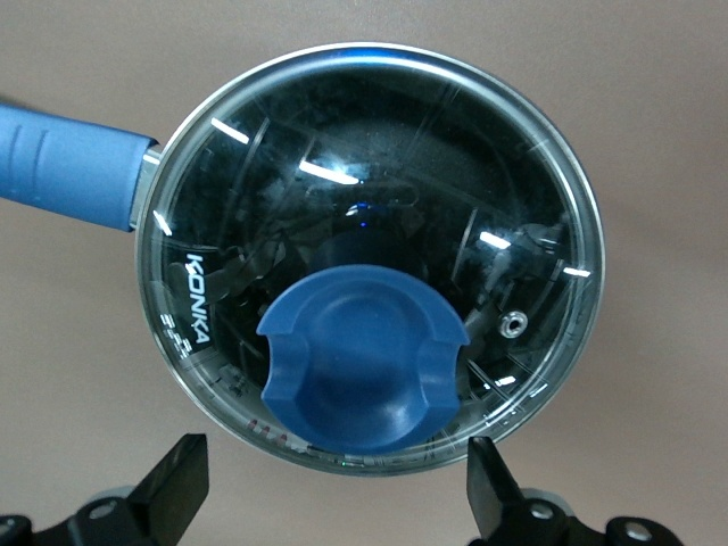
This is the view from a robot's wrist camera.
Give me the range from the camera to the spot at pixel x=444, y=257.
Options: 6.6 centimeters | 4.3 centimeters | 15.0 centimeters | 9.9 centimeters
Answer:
15.0 centimeters
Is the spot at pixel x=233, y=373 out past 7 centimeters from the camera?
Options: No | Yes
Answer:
Yes
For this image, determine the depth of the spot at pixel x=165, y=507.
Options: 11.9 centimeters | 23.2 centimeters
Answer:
11.9 centimeters
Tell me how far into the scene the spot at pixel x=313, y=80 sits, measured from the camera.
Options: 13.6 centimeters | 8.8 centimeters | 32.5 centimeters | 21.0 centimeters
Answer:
13.6 centimeters
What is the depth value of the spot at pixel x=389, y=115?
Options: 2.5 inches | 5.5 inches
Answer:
5.5 inches
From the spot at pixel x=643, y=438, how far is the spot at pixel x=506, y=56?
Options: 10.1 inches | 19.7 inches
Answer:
10.1 inches
